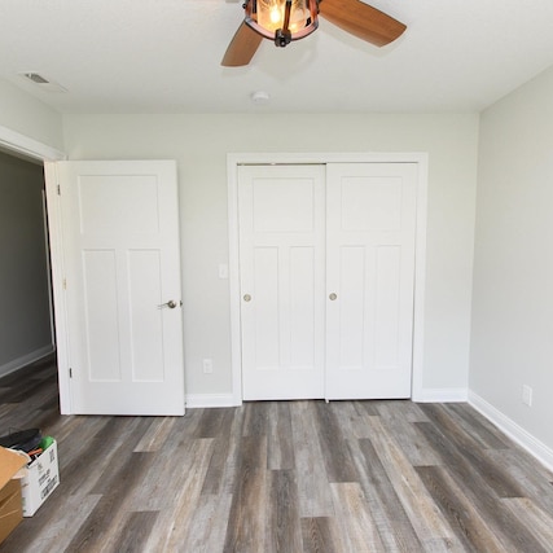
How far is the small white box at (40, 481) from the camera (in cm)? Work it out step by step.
Edge pixels: (49, 436), (24, 517)
Real span: about 43.1 cm
Span in pixels = sqrt((49 - 24)^2 + (517 - 436)^2) = 85 px
Focal length: about 320 px
Depth = focal length * real span / span in pixels = 320 * 43.1 / 85 = 162.3 cm
